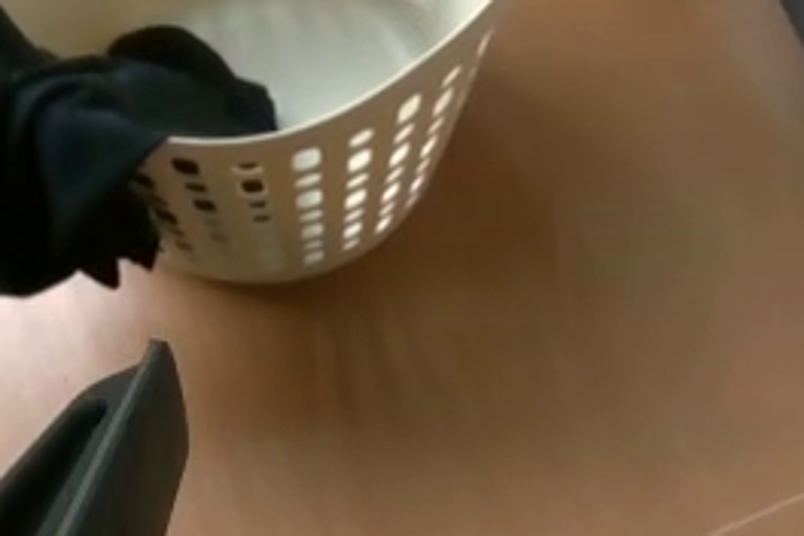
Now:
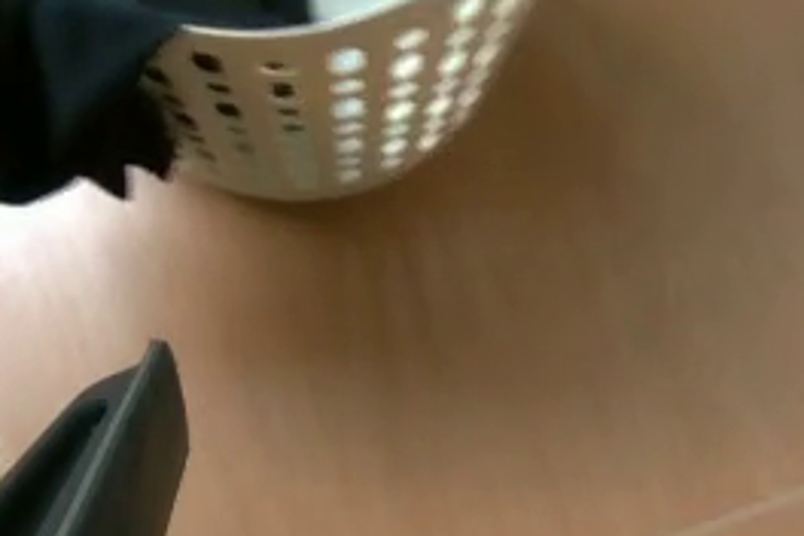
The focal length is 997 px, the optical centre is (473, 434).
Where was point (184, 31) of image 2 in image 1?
[167, 142]
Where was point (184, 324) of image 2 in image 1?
hidden
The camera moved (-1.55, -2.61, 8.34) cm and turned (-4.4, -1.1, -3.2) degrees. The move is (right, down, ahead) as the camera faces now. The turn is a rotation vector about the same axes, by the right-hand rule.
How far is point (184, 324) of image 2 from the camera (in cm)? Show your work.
Same point in image 1: hidden, so can't triangulate
Depth by eye: about 89.9 cm
